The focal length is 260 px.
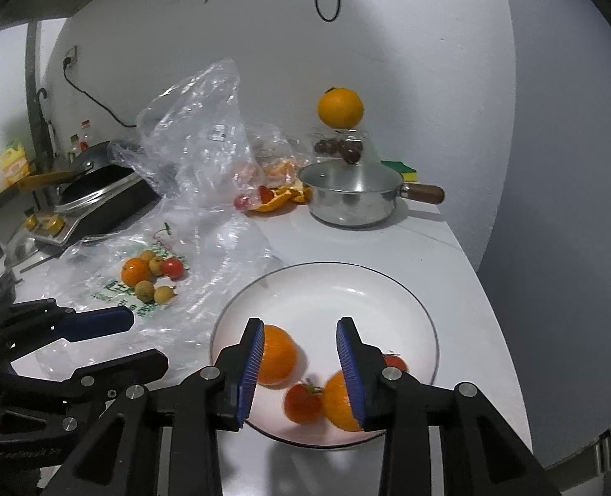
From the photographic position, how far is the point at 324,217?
15.09 inches

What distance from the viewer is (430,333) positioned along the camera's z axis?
181mm

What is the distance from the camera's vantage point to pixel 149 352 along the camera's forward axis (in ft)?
0.372

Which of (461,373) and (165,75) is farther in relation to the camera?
(165,75)

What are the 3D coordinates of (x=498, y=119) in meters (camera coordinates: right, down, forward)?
(0.515, -0.348, 0.481)

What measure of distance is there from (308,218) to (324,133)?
0.229 metres

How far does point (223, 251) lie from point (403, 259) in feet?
0.714

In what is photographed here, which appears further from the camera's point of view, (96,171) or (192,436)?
(96,171)

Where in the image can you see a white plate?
(430, 318)

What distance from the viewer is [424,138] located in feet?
1.854

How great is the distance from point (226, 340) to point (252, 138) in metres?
0.392

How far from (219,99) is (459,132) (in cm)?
56.9

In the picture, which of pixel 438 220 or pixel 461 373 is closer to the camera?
pixel 461 373

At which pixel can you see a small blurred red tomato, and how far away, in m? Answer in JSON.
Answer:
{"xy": [303, 402], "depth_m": 0.141}

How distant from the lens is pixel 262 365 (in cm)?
15.8

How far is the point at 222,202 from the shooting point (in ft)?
1.330

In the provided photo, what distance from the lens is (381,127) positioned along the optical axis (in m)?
0.574

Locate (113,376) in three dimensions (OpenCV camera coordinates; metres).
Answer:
(-0.093, 0.062, 0.088)

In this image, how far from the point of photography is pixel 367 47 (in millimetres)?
465
